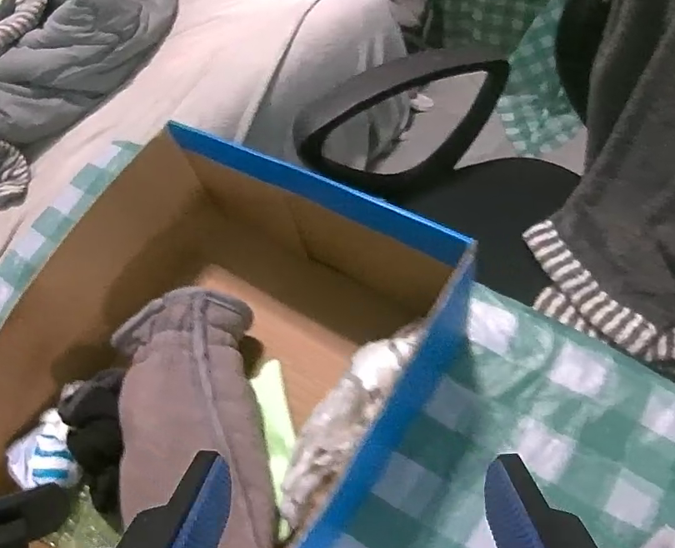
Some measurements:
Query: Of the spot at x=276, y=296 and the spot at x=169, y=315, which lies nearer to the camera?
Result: spot at x=169, y=315
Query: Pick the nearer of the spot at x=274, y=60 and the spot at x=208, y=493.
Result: spot at x=208, y=493
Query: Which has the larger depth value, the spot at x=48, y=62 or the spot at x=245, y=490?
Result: spot at x=48, y=62
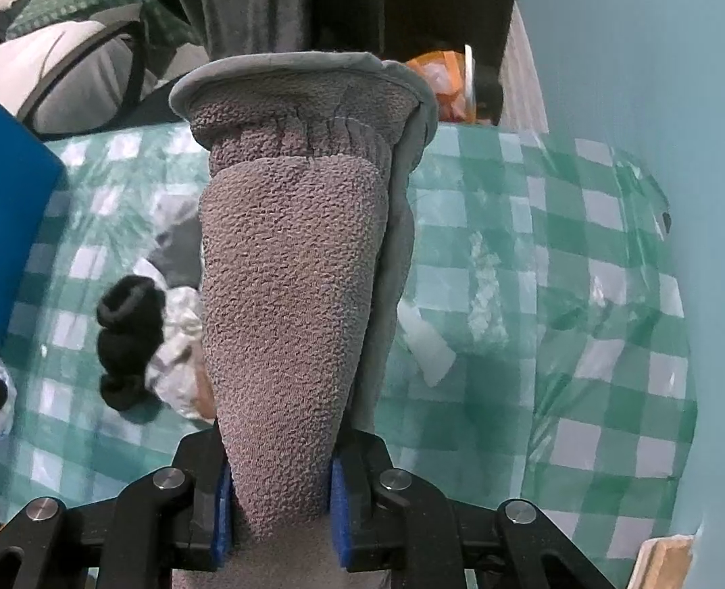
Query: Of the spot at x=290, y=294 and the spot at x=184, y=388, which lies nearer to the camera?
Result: spot at x=290, y=294
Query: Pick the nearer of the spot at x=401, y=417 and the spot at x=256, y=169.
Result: spot at x=256, y=169
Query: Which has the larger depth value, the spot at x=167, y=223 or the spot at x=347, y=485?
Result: spot at x=167, y=223
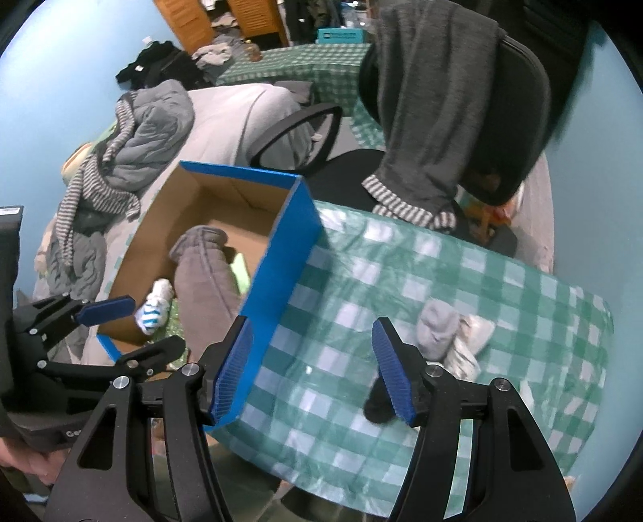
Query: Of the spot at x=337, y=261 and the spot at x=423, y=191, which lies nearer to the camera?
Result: spot at x=337, y=261
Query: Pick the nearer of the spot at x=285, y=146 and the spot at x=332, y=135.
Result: spot at x=332, y=135
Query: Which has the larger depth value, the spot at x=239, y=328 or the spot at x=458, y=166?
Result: spot at x=458, y=166
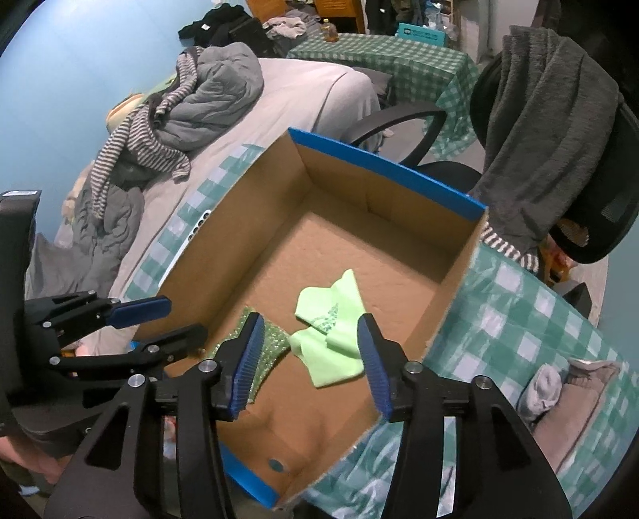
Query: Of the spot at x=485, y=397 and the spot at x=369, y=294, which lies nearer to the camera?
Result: spot at x=485, y=397
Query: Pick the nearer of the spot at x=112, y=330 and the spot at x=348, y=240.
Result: spot at x=348, y=240
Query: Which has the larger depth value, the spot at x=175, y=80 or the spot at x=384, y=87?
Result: spot at x=384, y=87
